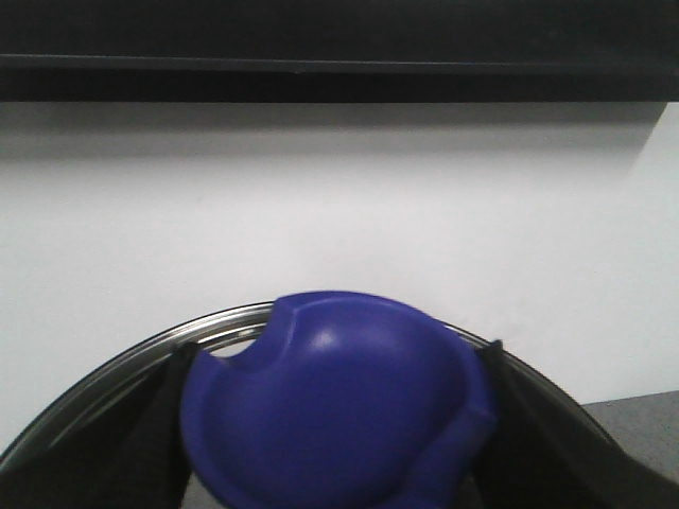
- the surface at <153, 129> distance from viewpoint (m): 0.337
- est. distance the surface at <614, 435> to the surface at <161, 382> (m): 0.488
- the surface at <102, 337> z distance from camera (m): 0.382
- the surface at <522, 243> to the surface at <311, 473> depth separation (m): 0.333
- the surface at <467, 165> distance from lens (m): 0.394
